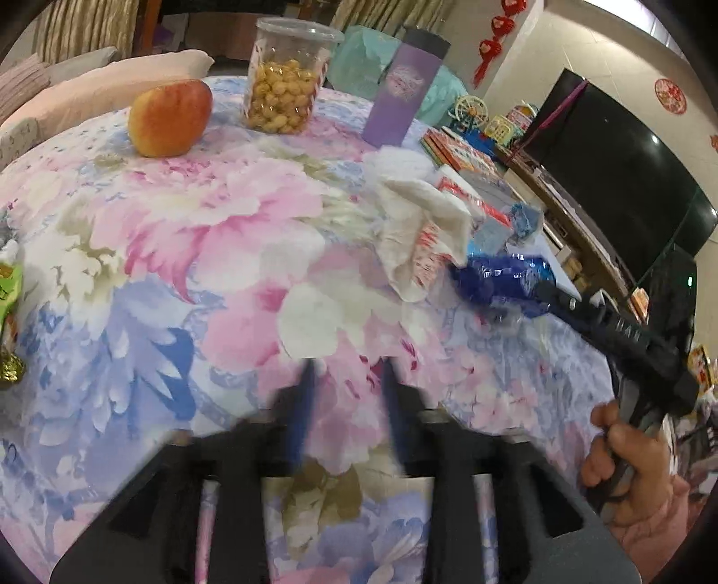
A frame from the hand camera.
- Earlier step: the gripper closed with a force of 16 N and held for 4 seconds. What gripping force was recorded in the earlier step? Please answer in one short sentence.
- The recorded gripping force was 16 N.
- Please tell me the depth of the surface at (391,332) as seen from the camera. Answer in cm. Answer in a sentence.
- I'd estimate 17.2 centimeters.
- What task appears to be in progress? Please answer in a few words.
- Picking up items from a table.
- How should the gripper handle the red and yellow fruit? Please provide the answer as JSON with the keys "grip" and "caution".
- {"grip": "close gently around the widest part of the fruit", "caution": "avoid squeezing hard enough to bruise it"}
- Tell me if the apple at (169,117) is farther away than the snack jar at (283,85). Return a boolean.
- false
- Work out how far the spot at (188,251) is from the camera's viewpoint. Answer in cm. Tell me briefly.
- Approximately 15.4 centimeters.
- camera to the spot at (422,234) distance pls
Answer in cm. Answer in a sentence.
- I'd estimate 17.6 centimeters.
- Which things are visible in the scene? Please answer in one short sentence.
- The scene shows a fruit, a clear jar of round snacks, a purple tumbler, a crumpled tissue, a shiny blue wrapper, a floral tablecloth, a television and a hand holding a black gripper.
